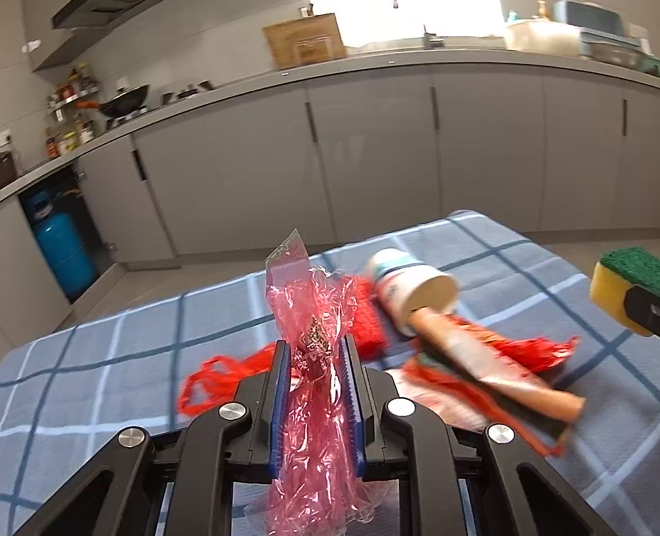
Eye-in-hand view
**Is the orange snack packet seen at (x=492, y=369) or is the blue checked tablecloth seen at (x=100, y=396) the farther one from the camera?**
blue checked tablecloth

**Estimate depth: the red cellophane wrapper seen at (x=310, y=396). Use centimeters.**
10.6

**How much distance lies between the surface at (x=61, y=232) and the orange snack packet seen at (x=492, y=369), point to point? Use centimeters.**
186.4

